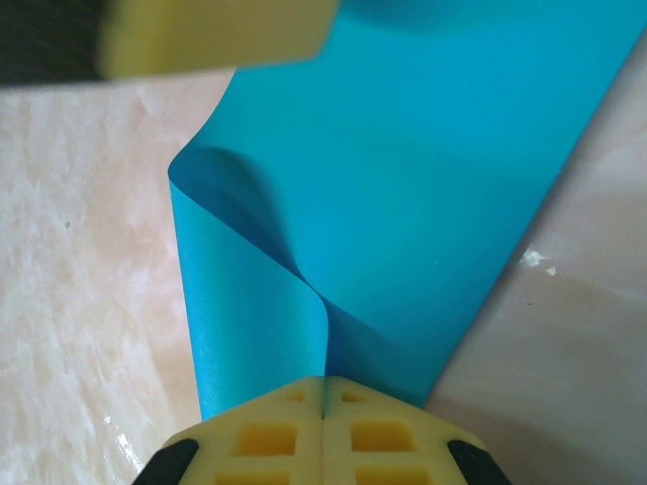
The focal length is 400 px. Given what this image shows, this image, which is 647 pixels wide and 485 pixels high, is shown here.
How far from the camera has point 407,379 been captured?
0.082m

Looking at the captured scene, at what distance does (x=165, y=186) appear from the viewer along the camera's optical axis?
0.458ft

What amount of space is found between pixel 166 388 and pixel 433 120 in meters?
0.118

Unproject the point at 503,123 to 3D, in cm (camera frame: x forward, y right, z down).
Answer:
(7.3, 3.3, -2.3)

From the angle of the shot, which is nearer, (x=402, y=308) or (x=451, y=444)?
(x=451, y=444)

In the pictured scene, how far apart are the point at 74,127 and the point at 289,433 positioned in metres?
0.184

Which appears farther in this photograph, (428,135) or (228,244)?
(228,244)

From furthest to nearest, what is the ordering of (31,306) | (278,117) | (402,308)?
1. (31,306)
2. (278,117)
3. (402,308)

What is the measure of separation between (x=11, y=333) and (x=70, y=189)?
3.90 inches

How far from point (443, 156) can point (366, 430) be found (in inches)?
2.13

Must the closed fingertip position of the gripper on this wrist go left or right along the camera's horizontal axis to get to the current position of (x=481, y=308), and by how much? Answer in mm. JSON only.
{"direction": "right", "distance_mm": 30}

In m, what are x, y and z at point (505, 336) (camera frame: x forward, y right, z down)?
(0.074, 0.034, 0.017)

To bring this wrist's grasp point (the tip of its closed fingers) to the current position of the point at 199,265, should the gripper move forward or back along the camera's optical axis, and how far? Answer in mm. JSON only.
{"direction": "forward", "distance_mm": 22}

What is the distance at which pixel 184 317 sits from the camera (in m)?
0.129

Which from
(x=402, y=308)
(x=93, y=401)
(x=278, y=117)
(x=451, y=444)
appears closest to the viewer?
(x=451, y=444)

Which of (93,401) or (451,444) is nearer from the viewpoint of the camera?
(451,444)

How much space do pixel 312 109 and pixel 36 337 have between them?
0.624 feet

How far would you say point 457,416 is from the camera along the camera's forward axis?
78 millimetres

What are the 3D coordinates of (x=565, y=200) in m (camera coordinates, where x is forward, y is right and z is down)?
(0.069, 0.042, -0.008)

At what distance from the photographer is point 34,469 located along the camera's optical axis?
192 mm

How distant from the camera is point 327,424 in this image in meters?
0.068

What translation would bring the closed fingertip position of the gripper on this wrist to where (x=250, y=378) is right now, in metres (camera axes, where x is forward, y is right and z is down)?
(0.011, -0.020, -0.001)

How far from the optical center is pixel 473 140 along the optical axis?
76 mm

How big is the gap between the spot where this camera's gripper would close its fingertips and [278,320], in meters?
0.022

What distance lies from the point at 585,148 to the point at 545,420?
0.158ft

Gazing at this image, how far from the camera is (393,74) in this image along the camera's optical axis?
0.087 meters

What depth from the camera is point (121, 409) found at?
14.9 centimetres
